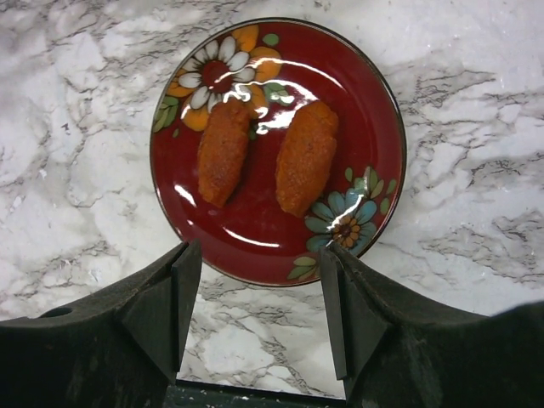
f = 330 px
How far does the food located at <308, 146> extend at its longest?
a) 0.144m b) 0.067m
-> b)
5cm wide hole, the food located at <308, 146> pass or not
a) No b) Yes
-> b)
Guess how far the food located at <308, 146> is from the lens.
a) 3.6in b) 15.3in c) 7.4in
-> c)
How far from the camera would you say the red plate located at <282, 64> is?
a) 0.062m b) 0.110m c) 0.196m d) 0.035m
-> c)
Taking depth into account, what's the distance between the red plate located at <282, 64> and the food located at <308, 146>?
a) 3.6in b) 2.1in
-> b)
